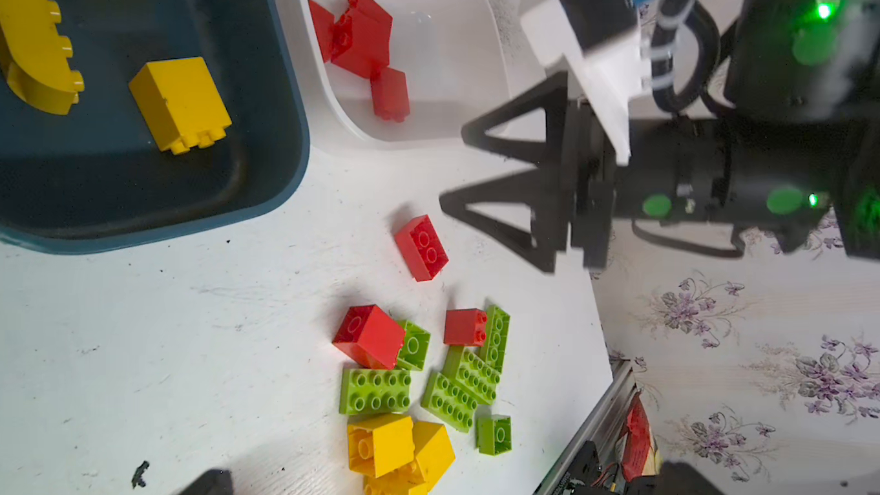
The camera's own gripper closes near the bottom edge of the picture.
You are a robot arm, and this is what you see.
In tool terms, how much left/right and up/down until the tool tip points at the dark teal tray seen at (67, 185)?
left 7.8 inches; up 0.4 inches
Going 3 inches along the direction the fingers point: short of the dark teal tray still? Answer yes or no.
yes
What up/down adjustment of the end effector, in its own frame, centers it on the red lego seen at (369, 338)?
down 4.7 inches
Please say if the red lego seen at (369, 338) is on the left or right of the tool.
left
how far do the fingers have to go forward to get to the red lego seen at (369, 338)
7.7 inches
